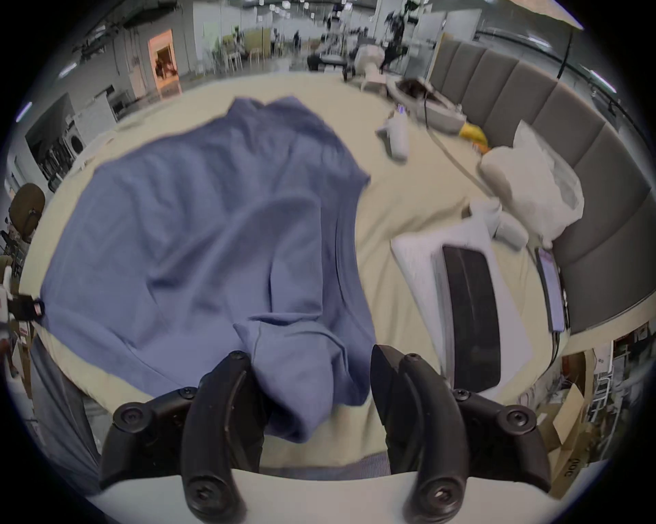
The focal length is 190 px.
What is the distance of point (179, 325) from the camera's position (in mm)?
128

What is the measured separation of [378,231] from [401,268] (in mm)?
46

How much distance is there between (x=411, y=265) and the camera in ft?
0.594

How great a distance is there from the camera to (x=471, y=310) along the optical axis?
15.4cm

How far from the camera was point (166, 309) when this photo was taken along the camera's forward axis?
0.432ft

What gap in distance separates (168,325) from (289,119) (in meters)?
0.338

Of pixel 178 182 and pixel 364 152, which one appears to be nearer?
pixel 178 182

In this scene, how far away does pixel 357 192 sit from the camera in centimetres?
20.5

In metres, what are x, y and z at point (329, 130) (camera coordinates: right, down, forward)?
(0.002, -0.202, 0.252)

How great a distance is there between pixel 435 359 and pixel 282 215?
0.629ft

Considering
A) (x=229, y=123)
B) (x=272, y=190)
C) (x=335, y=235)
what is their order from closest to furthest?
1. (x=335, y=235)
2. (x=272, y=190)
3. (x=229, y=123)

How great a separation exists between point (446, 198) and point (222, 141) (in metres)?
0.346

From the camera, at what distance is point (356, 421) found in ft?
0.382

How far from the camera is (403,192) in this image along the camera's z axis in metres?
0.230

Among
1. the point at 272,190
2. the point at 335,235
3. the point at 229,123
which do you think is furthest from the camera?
the point at 229,123

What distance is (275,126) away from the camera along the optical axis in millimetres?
265

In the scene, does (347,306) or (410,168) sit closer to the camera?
(347,306)

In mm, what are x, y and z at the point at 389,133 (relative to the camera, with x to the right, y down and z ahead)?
(106, -223, 276)

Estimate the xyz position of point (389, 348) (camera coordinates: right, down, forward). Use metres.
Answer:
(0.035, 0.050, 0.101)

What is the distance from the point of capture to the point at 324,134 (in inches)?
9.94

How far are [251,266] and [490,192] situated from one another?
1.368 feet

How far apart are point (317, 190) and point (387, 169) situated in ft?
0.401
